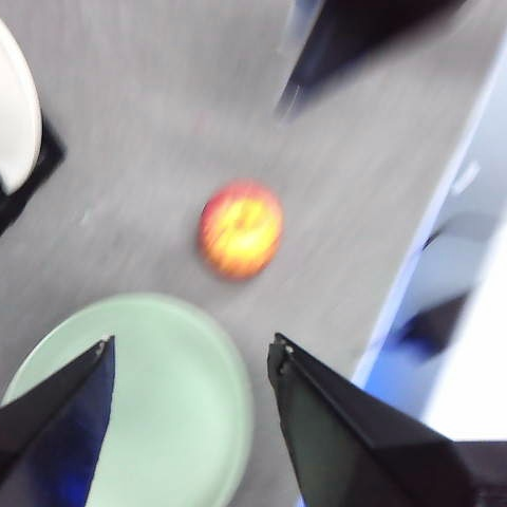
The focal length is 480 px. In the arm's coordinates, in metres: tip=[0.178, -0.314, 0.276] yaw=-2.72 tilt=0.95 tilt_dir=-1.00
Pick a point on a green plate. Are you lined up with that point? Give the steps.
Green plate: pixel (175, 449)
Going straight down, the gripper lands at: (266, 487)
Error right in the picture: about -0.069 m
Error up in the picture: about 0.028 m
Picture right, in the arm's axes = (cos(yaw), sin(yaw)) = (cos(-2.72), sin(-2.72)) = (-0.912, -0.409)
Picture up, in the arm's axes = (-sin(yaw), cos(yaw)) = (0.409, -0.912)
Move = error right * picture right + error up * picture up = -0.069 * (-0.912, -0.409) + 0.028 * (0.409, -0.912) = (0.074, 0.003) m
Target = tip + move = (0.178, -0.314) + (0.074, 0.003) = (0.252, -0.311) m
Distance to move = sqrt(0.074^2 + 0.003^2) = 0.074 m
Lined up (within 0.02 m)? 0.074 >= 0.02, so no
